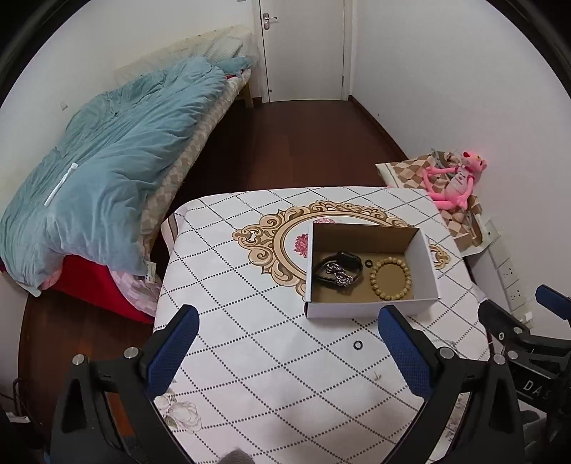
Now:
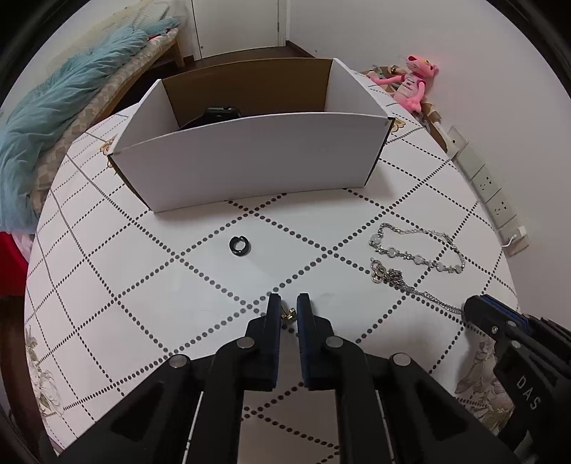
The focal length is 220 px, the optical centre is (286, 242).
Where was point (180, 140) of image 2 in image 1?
[351, 305]
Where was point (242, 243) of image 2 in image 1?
[359, 344]
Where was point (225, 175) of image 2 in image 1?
[359, 313]
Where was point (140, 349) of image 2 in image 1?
[298, 392]
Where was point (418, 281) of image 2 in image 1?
hidden
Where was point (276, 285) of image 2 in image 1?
[372, 364]
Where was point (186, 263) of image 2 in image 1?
[329, 351]
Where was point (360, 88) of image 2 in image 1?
[430, 267]
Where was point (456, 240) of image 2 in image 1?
[458, 344]
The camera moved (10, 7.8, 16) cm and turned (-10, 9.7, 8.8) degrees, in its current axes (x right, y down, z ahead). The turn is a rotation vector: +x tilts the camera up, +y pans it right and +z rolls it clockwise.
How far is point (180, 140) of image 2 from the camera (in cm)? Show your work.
In image 1: (351, 305)
Lens distortion: too large to triangulate
Estimated depth ≈ 10.3 cm
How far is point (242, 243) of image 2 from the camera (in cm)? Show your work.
In image 1: (359, 344)
Lens distortion: too large to triangulate
Estimated depth ≈ 14.9 cm
